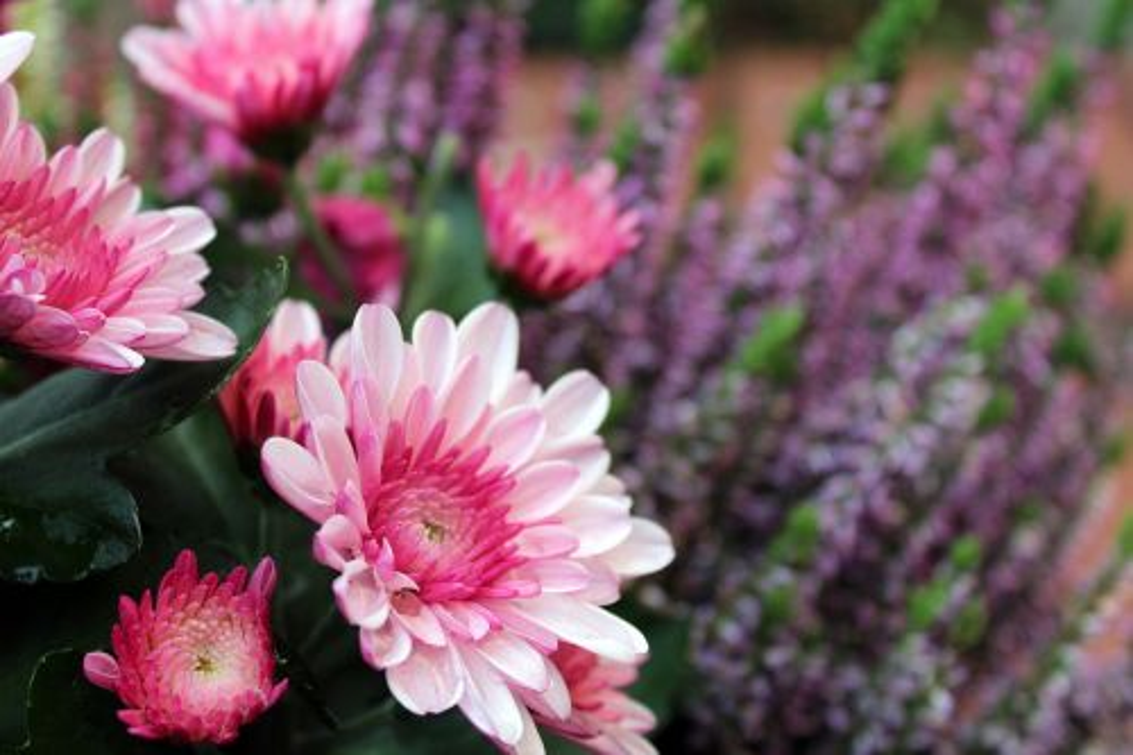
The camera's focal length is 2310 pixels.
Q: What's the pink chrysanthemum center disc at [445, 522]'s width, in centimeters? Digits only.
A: 2.3
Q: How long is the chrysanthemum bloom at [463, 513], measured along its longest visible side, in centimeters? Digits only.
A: 5.8
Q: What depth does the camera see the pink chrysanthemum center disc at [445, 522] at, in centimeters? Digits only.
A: 30.0
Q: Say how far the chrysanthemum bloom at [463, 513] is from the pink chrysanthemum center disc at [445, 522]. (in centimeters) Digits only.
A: 0.3
